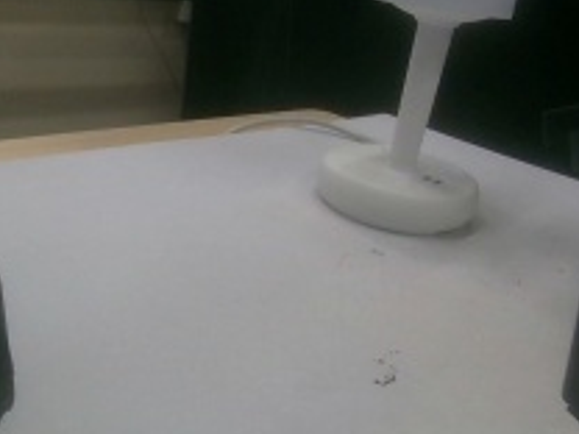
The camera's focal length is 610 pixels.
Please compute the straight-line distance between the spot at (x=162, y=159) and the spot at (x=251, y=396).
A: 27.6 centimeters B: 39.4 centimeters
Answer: A
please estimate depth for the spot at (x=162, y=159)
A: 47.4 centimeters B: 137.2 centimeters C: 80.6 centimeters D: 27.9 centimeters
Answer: A
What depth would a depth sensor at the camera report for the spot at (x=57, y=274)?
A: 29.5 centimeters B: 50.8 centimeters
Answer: A
